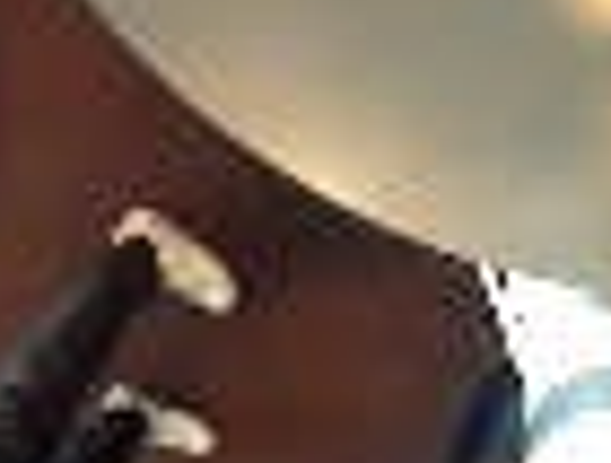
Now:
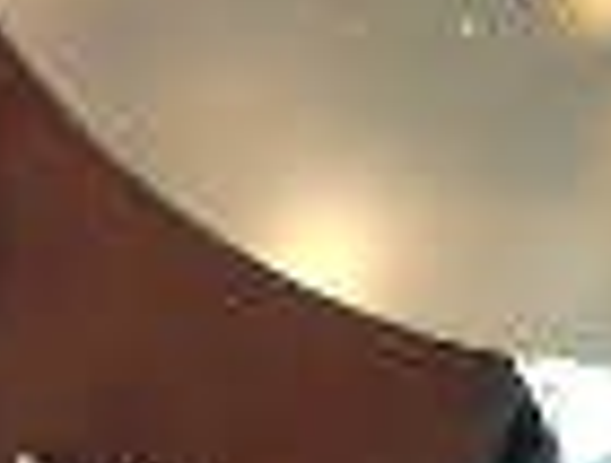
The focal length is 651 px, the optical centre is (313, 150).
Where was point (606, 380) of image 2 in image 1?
[580, 303]
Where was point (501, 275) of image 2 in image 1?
[492, 203]
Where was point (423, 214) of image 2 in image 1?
[424, 141]
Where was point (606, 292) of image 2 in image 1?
[592, 225]
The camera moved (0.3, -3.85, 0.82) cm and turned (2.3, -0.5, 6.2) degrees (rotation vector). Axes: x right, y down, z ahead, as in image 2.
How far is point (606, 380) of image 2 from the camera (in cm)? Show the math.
In image 1: (580, 303)
Lens distortion: too large to triangulate
Depth by eye ≈ 35.8 cm
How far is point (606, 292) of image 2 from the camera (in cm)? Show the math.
In image 1: (592, 225)
Lens distortion: too large to triangulate
Depth by eye ≈ 33.1 cm
